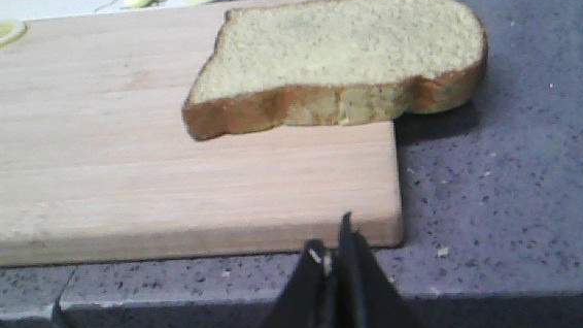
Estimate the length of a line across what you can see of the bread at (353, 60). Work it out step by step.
Real size ~ 13.8 cm
Opposite edges: (198, 76), (486, 47)
Size in the image = sqrt((486 - 198)**2 + (76 - 47)**2) = 289 px
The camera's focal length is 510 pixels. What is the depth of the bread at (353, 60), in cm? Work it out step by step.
Depth = focal length * real size / size in the image = 510 * 13.8 / 289 = 24.4 cm
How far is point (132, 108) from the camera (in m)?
0.265
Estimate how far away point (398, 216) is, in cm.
18.2
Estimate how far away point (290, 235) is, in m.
0.185
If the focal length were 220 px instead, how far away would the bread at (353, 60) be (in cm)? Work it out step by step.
Depth = focal length * real size / size in the image = 220 * 13.8 / 289 = 10.5 cm
